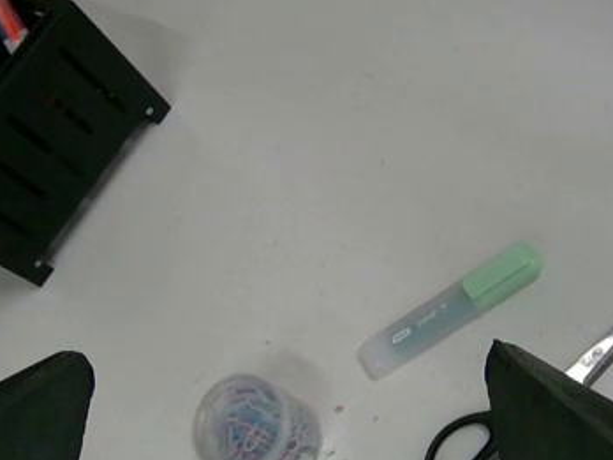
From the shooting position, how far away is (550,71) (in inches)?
18.35

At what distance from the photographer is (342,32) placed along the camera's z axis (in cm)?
56.0

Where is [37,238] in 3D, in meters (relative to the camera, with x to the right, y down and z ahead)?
(-0.211, 0.007, 0.547)

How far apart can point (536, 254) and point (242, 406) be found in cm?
19.0

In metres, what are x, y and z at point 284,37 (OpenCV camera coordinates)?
(-0.018, -0.158, 0.585)

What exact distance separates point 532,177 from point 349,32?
20.3 centimetres

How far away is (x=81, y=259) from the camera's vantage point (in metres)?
0.56

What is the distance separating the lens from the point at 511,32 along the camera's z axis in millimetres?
494

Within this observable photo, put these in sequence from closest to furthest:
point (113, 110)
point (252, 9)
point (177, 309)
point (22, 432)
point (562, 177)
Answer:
point (22, 432) → point (562, 177) → point (177, 309) → point (113, 110) → point (252, 9)

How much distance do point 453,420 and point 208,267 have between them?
0.696 ft

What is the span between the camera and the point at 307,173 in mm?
510

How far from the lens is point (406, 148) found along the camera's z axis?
0.48 m

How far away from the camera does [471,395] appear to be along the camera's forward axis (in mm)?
388

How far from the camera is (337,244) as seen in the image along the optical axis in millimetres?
471

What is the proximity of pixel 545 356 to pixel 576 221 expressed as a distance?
0.281 ft

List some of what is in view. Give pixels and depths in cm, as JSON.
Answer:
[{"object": "round tub", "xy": [258, 432], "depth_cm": 37.5}, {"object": "green highlighter", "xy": [450, 307], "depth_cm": 40.6}, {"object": "black slatted pen holder", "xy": [11, 145], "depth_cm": 50.2}]

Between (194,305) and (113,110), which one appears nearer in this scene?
(194,305)

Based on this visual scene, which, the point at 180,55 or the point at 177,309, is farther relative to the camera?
the point at 180,55
